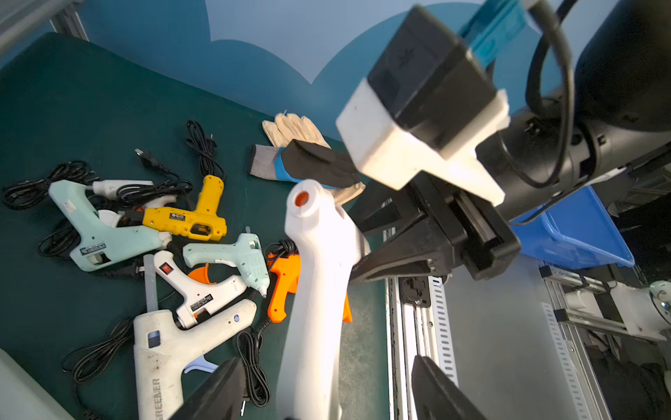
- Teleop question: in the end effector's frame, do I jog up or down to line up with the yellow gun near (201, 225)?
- Move down.
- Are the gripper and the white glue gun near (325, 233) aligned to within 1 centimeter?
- no
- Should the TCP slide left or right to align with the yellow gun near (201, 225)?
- The answer is left.
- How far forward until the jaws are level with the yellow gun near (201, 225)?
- Roughly 26.8 centimeters.
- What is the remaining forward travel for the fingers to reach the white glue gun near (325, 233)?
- Roughly 4.4 centimeters ahead of the tips.
